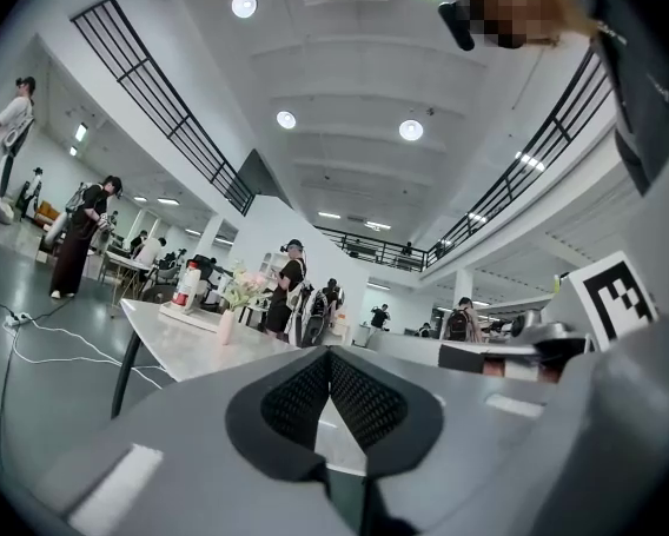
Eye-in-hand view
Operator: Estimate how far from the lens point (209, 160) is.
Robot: 316 cm
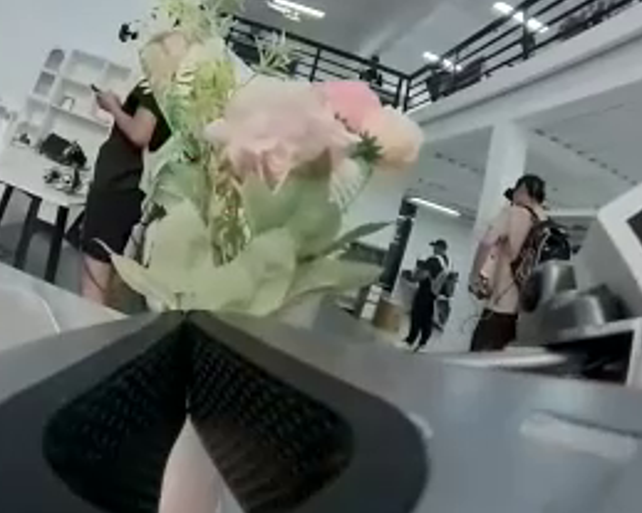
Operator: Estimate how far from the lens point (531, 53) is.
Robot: 328 cm
